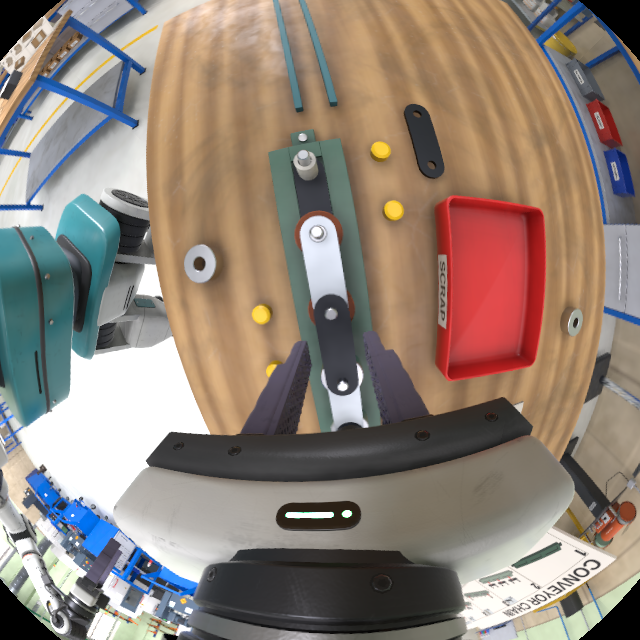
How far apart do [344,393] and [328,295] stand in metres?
0.089

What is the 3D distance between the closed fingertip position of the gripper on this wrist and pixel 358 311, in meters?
0.046

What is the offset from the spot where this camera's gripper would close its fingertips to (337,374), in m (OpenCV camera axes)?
(0.001, 0.022, 0.004)

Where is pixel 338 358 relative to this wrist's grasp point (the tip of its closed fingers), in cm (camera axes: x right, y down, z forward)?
(0.1, 0.8, 0.1)

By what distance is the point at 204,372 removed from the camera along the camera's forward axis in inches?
10.93

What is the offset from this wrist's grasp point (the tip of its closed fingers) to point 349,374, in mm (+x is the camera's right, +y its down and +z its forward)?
(11, 22, 4)

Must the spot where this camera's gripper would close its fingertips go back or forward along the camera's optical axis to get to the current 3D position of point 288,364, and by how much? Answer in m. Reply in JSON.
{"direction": "back", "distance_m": 0.046}

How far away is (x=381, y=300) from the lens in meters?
0.242

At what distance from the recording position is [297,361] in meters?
0.164

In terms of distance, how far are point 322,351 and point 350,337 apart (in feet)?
0.086

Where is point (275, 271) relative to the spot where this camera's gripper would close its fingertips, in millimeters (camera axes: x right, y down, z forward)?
(-59, -73, 35)

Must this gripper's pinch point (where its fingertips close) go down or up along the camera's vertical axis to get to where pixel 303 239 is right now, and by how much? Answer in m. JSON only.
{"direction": "up", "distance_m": 0.088}

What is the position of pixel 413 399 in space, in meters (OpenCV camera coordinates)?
(0.040, 0.034, 0.098)

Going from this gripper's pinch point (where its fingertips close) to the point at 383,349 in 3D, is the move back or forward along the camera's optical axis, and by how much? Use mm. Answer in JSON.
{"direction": "back", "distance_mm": 48}

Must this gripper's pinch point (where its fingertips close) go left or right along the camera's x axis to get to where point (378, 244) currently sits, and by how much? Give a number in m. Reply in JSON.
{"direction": "right", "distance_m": 0.043}

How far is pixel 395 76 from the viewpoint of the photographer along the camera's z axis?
0.174 m

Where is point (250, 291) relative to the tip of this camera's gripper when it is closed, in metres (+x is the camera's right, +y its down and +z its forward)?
(-0.086, -0.054, 0.042)

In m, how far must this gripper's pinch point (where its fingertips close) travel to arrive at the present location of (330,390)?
0.040

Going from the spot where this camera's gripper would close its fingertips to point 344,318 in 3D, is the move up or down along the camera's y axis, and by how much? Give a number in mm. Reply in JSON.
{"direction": "up", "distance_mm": 26}

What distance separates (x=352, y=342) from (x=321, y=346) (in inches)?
1.02
